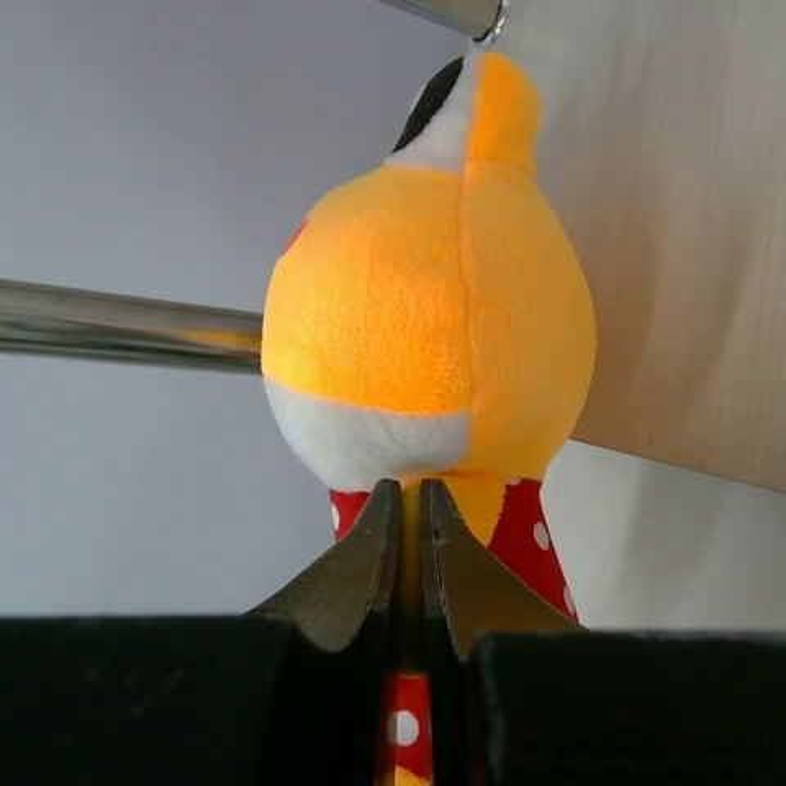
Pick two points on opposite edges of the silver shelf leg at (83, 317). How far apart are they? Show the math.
Physical size ≈ 2.3 cm
Edge pixels: (80, 357), (86, 291)
Size in the image = √((86 − 80)² + (357 − 291)²) = 66 px
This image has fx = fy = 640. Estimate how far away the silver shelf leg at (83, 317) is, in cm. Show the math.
Distance = focal length × physical size / size in the image = 640 × 2.3 / 66 = 22.3 cm
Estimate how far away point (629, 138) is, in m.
0.19
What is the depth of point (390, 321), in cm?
12.8
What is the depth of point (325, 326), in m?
0.13
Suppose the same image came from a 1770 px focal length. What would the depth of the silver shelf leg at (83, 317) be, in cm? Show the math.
Distance = focal length × physical size / size in the image = 1770 × 2.3 / 66 = 61.7 cm
